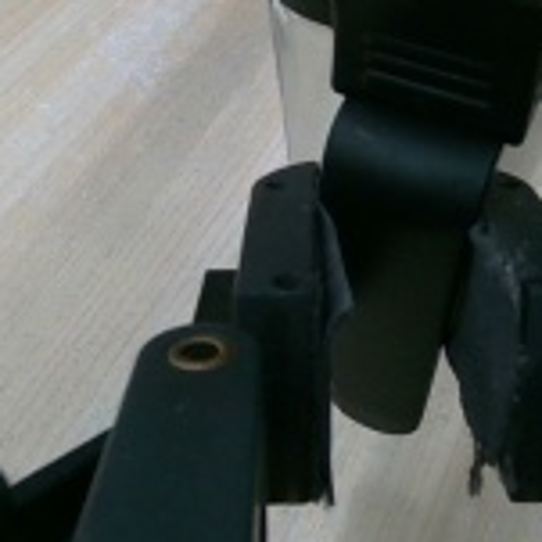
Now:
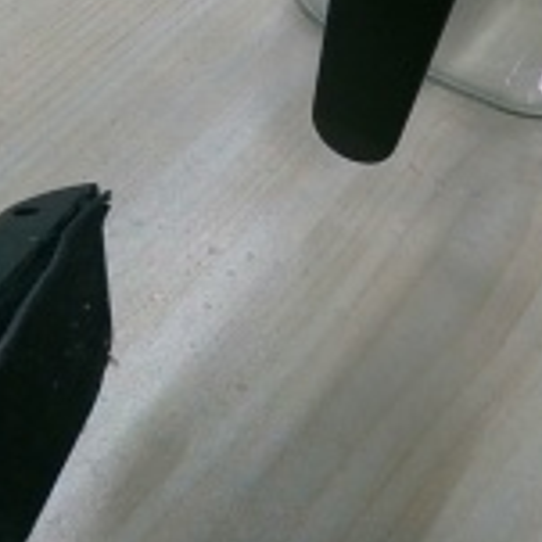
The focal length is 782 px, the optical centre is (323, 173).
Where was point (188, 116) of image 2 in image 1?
hidden
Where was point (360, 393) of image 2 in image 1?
out of view
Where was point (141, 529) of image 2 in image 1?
out of view
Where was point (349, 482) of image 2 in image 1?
out of view
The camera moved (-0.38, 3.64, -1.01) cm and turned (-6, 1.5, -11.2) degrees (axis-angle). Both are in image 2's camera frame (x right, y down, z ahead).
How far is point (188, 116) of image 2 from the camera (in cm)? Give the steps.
In image 1: hidden, so can't triangulate
Estimated depth ≈ 15.6 cm
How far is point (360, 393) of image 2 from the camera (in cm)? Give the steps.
In image 1: out of view, so can't triangulate
Estimated depth ≈ 13.0 cm
